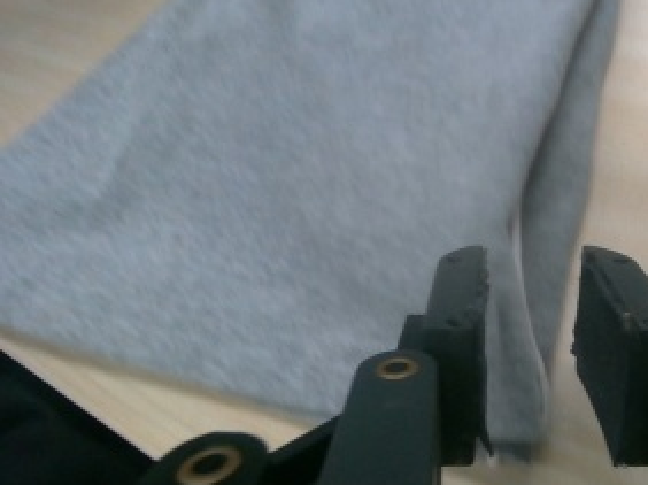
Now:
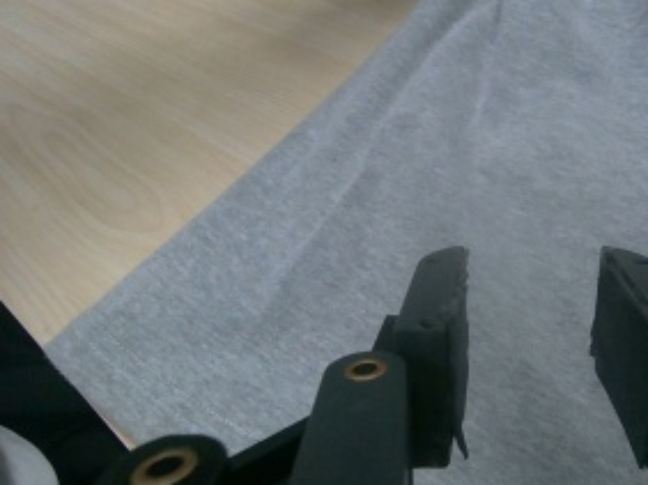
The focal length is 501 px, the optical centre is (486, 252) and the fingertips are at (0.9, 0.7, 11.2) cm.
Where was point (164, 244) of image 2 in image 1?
[3, 147]
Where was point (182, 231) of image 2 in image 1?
[20, 135]
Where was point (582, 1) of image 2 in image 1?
out of view
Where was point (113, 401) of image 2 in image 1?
out of view
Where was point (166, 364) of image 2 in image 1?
[11, 254]
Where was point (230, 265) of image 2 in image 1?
[70, 158]
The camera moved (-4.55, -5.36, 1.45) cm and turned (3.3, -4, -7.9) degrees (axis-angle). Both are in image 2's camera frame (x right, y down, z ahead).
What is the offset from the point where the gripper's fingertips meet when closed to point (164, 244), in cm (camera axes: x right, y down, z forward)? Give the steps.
In image 1: (3, 147)
Lens distortion: small
Without the rotation = (3, 147) rotated by (-3.3, 4, 7.9) degrees = (87, 124)
Parallax in y = 124 − 244 = -120 px
Pixels from centre = 124 − 252 = -128 px
Depth = (focal length × move down − pixels from centre × move ahead) ÷ parallax = (501 × (-5.36) − (-128) × 1.45) ÷ (-120) = (-2685.36 − (-185.6)) ÷ (-120) = -2499.76 ÷ (-120) = 20.8 cm
Right of the camera = (x − centre x) × depth ÷ focal length = (164 − 486) × 20.8 ÷ 501 = -13.4 cm
Down from the camera = (y − centre y) × depth ÷ focal length = (244 − 252) × 20.8 ÷ 501 = -0.3 cm
Offset = (right, down, depth) − fingertips = (-13.4, -0.3, 20.8) − (0.9, 0.7, 11.2) = (-14.3, -1.0, 9.6) cm
Between the fingers? no
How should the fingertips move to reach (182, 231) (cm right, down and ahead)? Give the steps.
In image 1: (20, 135)
Lens distortion: small
Without the rotation = (20, 135) rotated by (-3.3, 4, 7.9) degrees = (104, 115)
Parallax in y = 115 − 231 = -116 px
Pixels from centre = 115 − 252 = -137 px
Depth = (focal length × move down − pixels from centre × move ahead) ÷ parallax = (501 × (-5.36) − (-137) × 1.45) ÷ (-116) = (-2685.36 − (-198.65)) ÷ (-116) = -2486.71 ÷ (-116) = 21.4 cm
Right of the camera = (x − centre x) × depth ÷ focal length = (182 − 486) × 21.4 ÷ 501 = -13.0 cm
Down from the camera = (y − centre y) × depth ÷ focal length = (231 − 252) × 21.4 ÷ 501 = -0.9 cm
Offset = (right, down, depth) − fingertips = (-13.0, -0.9, 21.4) − (0.9, 0.7, 11.2) = (-13.9, -1.6, 10.2) cm
Between the fingers? no
